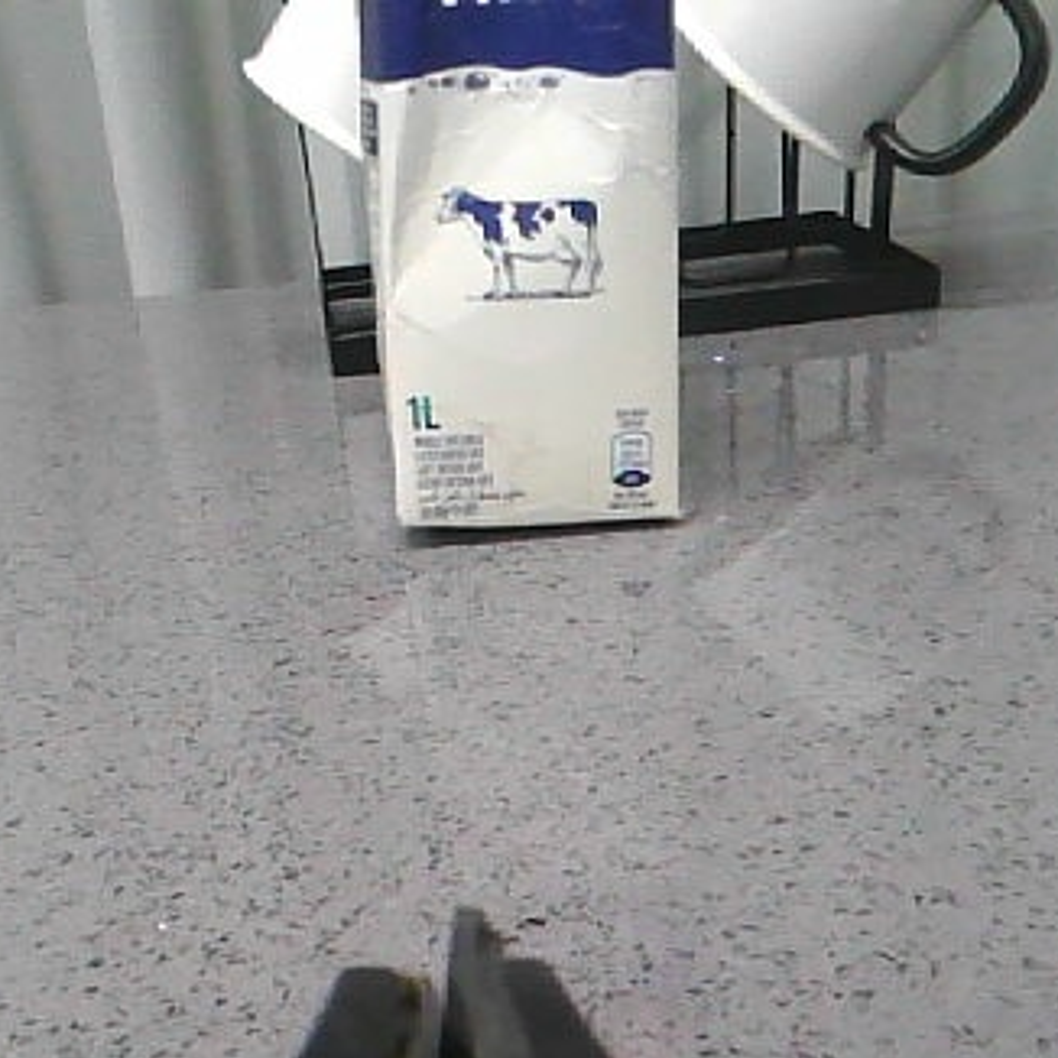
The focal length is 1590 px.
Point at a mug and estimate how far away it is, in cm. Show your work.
Pixel: (832, 66)
Edges: (735, 87), (1040, 87)
Span in the image = 1040 - 735 = 305 px
Actual span ≈ 9.9 cm
Depth = focal length * actual span / span in the image = 1590 * 9.9 / 305 = 51.6 cm
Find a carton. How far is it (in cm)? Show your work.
Pixel: (514, 115)
Edges: (374, 262), (676, 262)
Span in the image = 676 - 374 = 302 px
Actual span ≈ 7.3 cm
Depth = focal length * actual span / span in the image = 1590 * 7.3 / 302 = 38.4 cm
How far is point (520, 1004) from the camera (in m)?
0.111
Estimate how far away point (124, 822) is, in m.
0.306
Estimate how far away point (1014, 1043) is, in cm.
22.5
